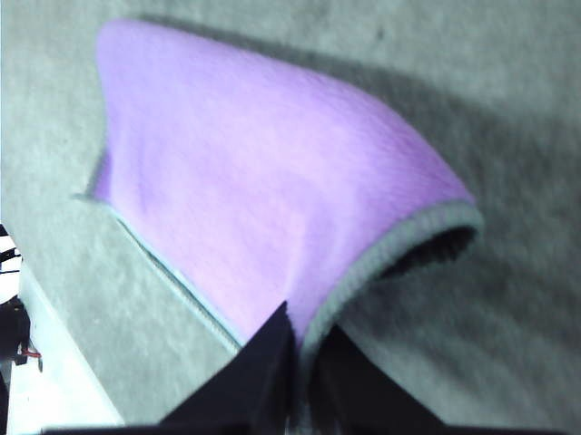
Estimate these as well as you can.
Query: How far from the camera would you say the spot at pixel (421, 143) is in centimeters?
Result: 11.2 cm
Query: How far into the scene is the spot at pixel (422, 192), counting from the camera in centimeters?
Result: 9.9 cm
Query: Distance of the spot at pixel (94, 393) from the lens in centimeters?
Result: 31.1 cm
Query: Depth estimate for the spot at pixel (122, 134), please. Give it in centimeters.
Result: 23.3 cm
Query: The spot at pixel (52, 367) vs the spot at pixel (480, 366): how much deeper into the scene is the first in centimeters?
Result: 27.7 cm
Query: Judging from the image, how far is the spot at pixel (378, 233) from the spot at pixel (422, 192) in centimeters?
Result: 1.5 cm
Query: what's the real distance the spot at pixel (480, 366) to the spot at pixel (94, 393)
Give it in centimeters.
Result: 30.0 cm
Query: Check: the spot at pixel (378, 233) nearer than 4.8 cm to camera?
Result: No
